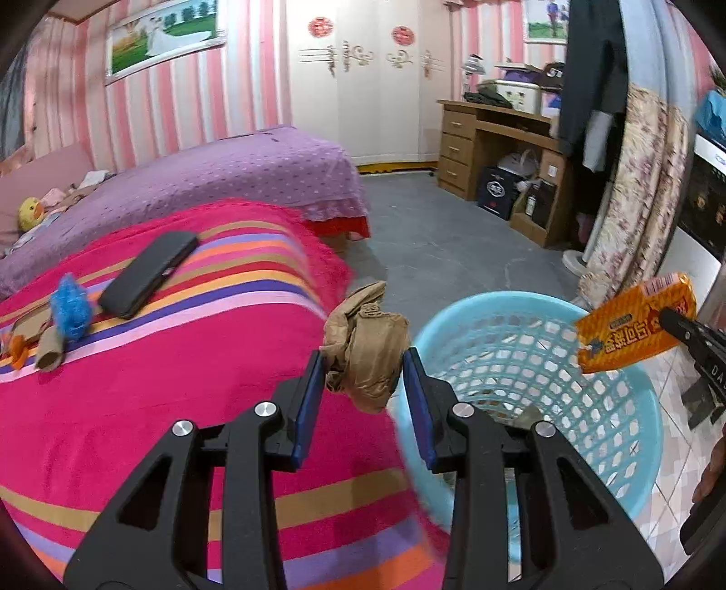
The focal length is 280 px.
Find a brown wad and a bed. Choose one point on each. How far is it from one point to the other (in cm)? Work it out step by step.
Brown wad: at (368, 350), depth ≈ 10.9 cm
Bed: at (159, 386), depth ≈ 16.1 cm
Gap in the image plane ≈ 16.3 cm
Depth gap = 16.1 - 10.9 = 5.2 cm
Distance = sqrt(gap in the image plane^2 + depth gap^2) = sqrt(16.3^2 + 5.2^2) = 17.1 cm
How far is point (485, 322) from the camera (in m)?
0.263
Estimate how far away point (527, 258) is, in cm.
127.3
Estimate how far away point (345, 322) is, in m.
0.118
